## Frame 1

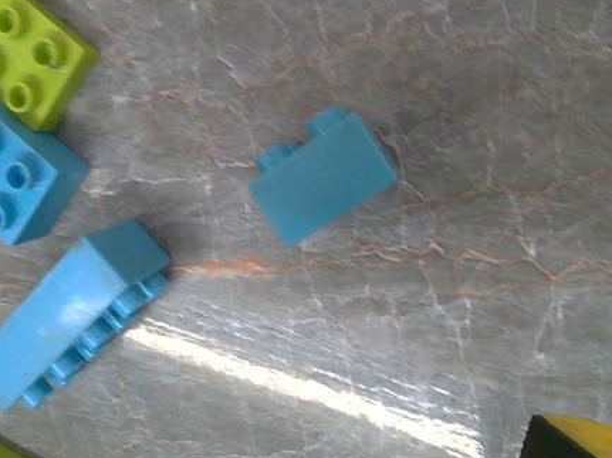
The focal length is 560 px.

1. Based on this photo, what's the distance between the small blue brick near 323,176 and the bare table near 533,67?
6.6 centimeters
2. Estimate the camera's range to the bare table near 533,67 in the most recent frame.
15.2 centimeters
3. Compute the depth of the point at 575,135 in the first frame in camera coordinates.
15.3 centimeters
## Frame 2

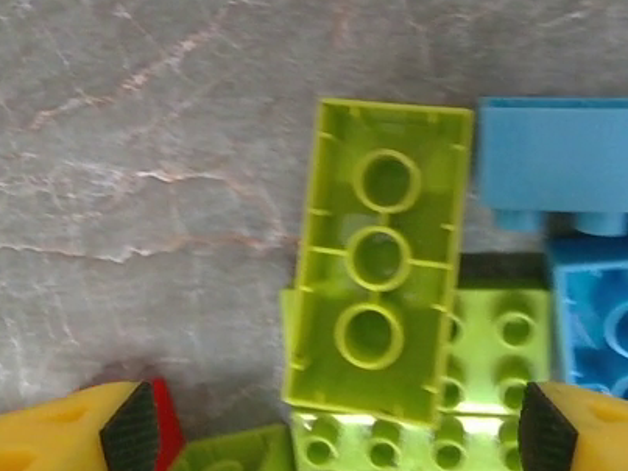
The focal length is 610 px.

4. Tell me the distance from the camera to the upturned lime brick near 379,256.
13.0 centimeters
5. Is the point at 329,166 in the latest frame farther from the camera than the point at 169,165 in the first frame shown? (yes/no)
no
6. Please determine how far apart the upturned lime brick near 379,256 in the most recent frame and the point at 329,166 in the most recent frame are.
2.2 centimeters
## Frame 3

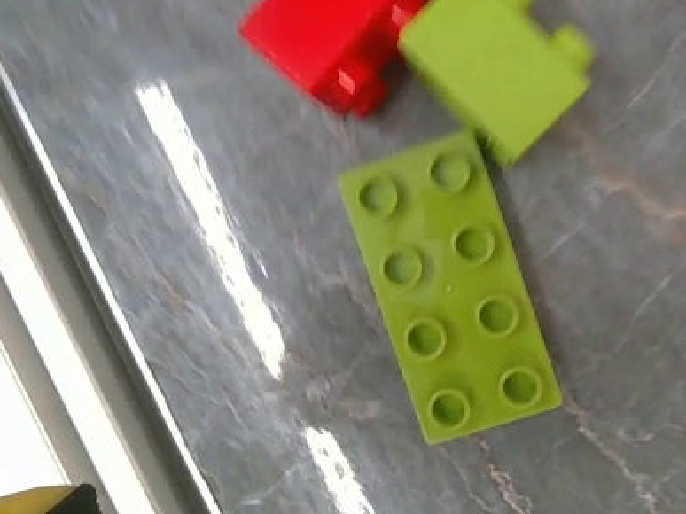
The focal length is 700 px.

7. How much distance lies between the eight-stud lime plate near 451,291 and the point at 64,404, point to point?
10.2 centimeters
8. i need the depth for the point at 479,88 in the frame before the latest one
13.8 centimeters
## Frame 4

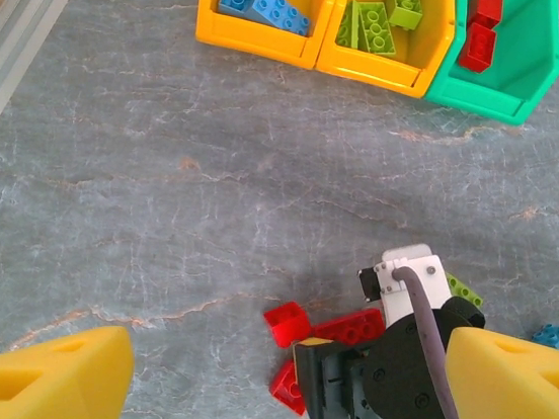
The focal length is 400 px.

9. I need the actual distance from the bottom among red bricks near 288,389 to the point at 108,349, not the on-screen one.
28.8 centimeters
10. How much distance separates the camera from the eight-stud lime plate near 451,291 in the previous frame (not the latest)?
14.9 centimeters
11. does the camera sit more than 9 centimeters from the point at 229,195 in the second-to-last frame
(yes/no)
yes
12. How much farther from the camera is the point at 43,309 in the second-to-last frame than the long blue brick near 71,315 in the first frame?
2.7 centimeters
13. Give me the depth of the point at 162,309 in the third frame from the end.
17.3 centimeters
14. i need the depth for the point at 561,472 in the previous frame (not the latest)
15.6 centimeters
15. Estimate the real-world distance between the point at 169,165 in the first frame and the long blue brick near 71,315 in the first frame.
5.5 centimeters
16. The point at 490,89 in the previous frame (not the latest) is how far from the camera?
12.4 centimeters
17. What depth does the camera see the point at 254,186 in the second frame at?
15.7 centimeters
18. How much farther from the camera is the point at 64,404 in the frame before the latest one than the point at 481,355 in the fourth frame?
10.1 centimeters
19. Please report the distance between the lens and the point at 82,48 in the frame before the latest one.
17.4 centimeters
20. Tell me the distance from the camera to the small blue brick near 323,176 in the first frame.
13.4 centimeters
